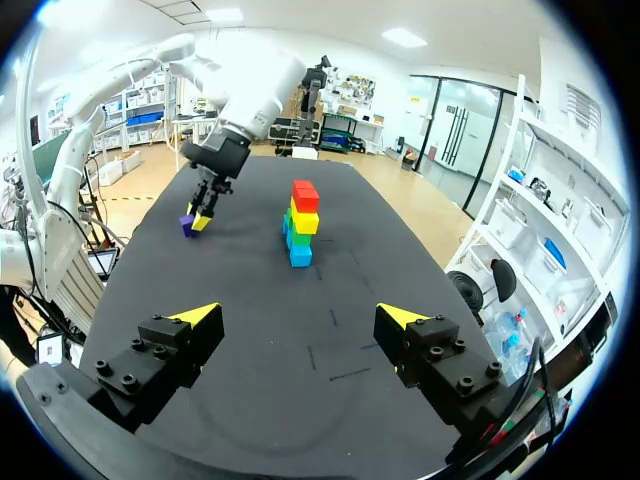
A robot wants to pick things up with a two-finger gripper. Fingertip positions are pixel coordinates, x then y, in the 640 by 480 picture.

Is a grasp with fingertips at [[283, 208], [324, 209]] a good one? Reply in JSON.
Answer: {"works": true}

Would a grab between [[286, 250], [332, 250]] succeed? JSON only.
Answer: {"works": false, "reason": "misses"}

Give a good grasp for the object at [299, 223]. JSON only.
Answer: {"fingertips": [[289, 208], [320, 210]]}

